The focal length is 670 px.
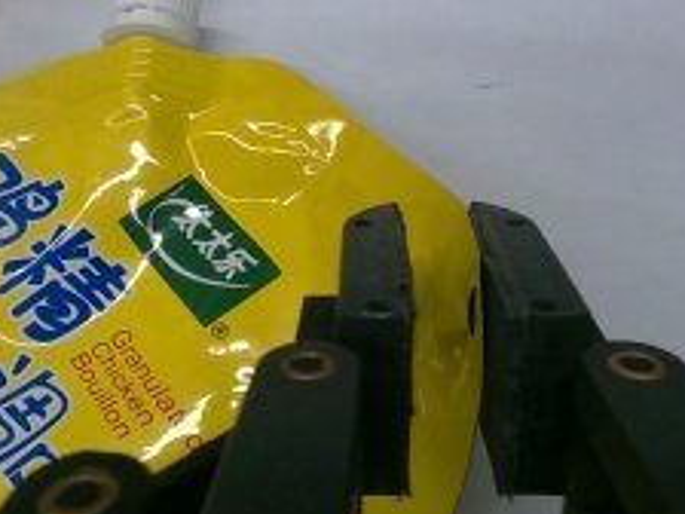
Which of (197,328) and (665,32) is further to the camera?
(665,32)

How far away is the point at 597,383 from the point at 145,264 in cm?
9.9

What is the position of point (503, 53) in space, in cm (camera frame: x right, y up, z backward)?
(4.1, 5.1, -16.3)

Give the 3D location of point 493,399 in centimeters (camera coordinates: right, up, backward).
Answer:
(1.9, -1.8, -8.4)

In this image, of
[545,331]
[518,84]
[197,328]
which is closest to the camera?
[545,331]

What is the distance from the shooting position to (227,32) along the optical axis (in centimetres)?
17.6

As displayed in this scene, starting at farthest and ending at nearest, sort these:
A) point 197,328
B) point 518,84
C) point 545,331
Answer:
point 518,84 > point 197,328 > point 545,331

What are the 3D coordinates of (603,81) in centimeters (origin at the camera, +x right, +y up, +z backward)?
(6.4, 4.3, -15.6)

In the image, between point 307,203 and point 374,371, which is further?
point 307,203

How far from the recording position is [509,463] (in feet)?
0.26

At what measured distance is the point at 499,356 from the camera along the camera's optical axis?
0.265ft

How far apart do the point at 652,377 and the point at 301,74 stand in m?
0.12

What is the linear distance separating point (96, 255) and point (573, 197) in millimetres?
102

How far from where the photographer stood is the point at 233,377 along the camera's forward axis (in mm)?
126

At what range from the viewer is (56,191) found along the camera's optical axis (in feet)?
0.48

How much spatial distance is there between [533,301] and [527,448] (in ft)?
0.06

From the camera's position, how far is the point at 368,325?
0.07 metres

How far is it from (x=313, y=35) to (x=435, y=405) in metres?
0.11

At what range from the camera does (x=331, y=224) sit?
13.7 centimetres

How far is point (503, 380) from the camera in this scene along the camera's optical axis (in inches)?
3.14

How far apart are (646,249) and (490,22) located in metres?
0.07

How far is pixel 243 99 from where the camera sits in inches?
5.97
